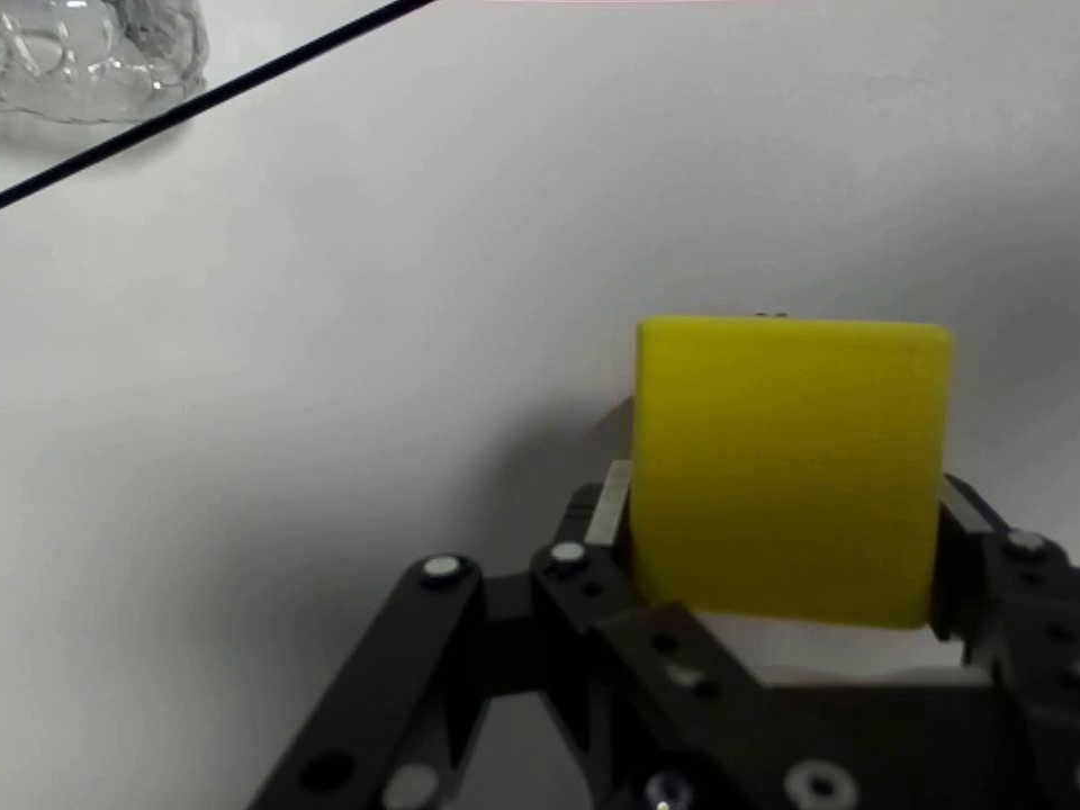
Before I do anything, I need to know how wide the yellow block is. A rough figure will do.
53 mm
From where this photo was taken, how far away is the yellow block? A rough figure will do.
136 mm
